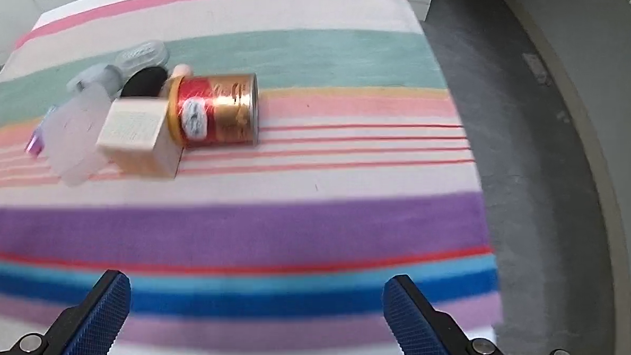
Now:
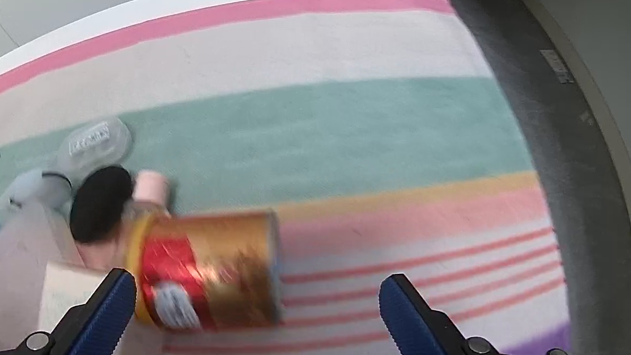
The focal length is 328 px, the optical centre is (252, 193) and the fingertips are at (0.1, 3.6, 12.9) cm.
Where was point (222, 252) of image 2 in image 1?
[226, 84]
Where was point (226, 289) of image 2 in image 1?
[226, 102]
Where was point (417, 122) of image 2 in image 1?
[358, 54]
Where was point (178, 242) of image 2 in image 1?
[201, 80]
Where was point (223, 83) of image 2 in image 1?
[232, 27]
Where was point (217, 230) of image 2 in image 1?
[223, 76]
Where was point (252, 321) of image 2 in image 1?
[240, 129]
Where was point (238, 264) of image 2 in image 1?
[234, 90]
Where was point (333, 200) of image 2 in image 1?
[294, 88]
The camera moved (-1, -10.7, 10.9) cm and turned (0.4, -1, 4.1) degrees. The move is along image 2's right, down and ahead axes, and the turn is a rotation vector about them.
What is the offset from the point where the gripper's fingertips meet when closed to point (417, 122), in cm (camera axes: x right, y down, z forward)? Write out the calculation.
Match in image 1: (358, 54)
Lens distortion: too large to triangulate
Estimated depth ≈ 21.3 cm
Right of the camera ≈ 12.0 cm
Down from the camera ≈ -5.2 cm
From the fingertips = (right, down, depth) - fingertips = (12.0, -5.2, 21.3) - (0.1, 3.6, 12.9) = (11.9, -8.8, 8.4) cm
Is that point where the fingertips would close? no
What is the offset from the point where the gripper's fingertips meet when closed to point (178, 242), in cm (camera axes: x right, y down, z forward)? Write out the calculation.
Match in image 1: (201, 80)
Lens distortion: too large to triangulate
Estimated depth ≈ 13.3 cm
Right of the camera = (x - centre x) * depth / focal length = (178 - 252) * 13.3 / 328 = -3.0 cm
Down from the camera = (y - centre y) * depth / focal length = (242 - 193) * 13.3 / 328 = 2.0 cm
From the fingertips = (right, down, depth) - fingertips = (-3.0, 2.0, 13.3) - (0.1, 3.6, 12.9) = (-3.1, -1.6, 0.4) cm
Is that point where the fingertips would close? maybe
